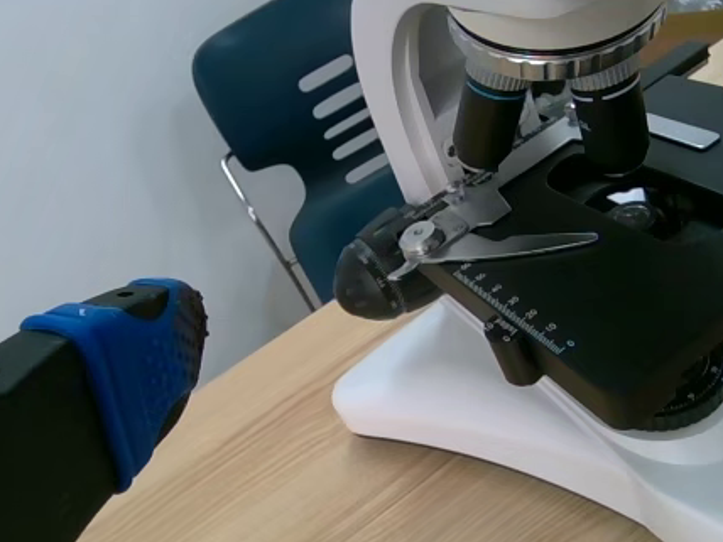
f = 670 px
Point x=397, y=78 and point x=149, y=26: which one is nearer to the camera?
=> point x=397, y=78
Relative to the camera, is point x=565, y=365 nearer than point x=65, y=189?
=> yep
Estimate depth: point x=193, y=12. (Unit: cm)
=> 115.5 cm
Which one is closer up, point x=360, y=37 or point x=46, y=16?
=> point x=360, y=37
